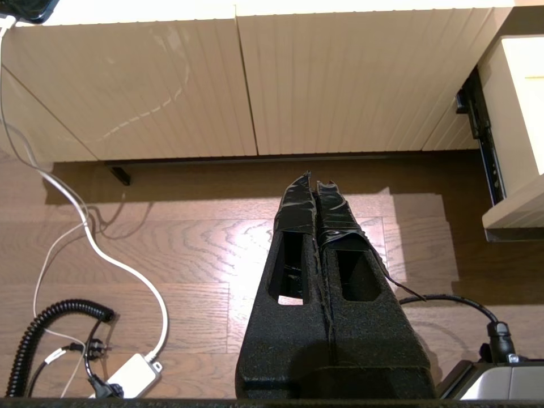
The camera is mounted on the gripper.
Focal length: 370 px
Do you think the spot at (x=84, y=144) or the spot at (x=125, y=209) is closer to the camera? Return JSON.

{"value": "spot at (x=84, y=144)"}

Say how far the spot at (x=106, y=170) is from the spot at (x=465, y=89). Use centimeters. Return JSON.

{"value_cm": 75.8}

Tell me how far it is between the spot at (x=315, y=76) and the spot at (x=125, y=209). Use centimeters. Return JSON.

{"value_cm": 53.9}

